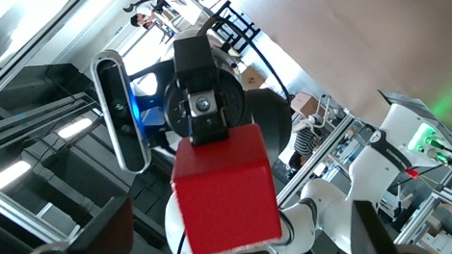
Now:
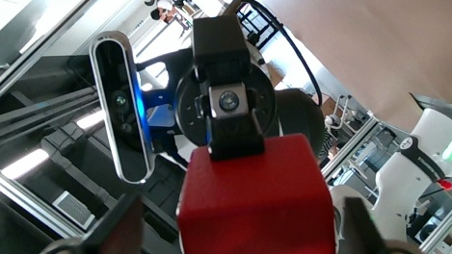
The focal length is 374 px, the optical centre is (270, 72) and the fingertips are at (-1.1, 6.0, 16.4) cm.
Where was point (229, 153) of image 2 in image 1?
[205, 140]
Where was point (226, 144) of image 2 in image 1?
[203, 134]
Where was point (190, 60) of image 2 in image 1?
[173, 72]
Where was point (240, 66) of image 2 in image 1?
[210, 78]
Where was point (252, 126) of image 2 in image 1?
[220, 120]
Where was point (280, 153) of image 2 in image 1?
[240, 138]
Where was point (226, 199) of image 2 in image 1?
[204, 168]
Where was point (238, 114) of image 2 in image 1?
[210, 113]
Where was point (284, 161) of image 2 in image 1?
[242, 143]
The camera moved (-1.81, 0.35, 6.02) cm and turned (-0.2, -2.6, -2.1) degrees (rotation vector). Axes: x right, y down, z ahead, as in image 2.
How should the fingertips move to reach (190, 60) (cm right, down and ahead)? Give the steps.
In image 1: (173, 72)
Lens distortion: small
With the camera's turn undone = (173, 72) rotated by (0.2, 2.6, 2.1) degrees = (191, 67)
Parallax in y = 67 - 60 = 7 px, too small to triangulate
Depth: about 29.4 cm
Right of the camera = (x - centre x) * depth / focal length = (190 - 270) * 29.4 / 374 = -6.3 cm
Down from the camera = (y - centre y) * depth / focal length = (60 - 72) * 29.4 / 374 = -0.9 cm
From the fingertips = (right, down, depth) - fingertips = (-6.3, -0.9, 29.4) - (-1.1, 6.0, 16.4) = (-5.2, -6.9, 13.0) cm
Would closing now pinch that exact spot? no
